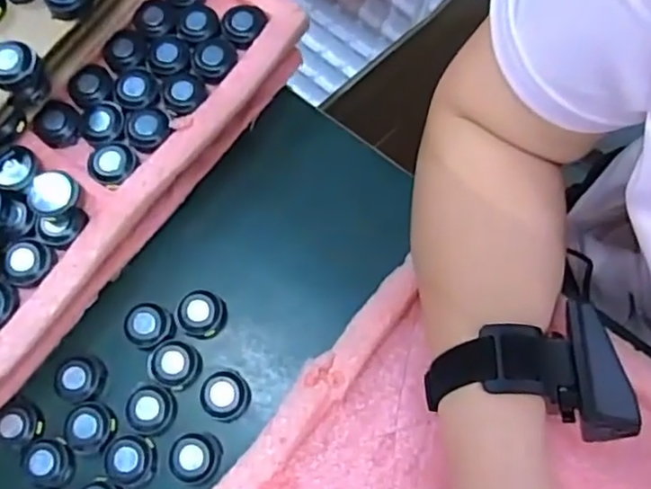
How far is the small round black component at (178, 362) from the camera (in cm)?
39.7
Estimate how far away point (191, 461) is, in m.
0.372
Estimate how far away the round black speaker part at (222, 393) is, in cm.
38.7
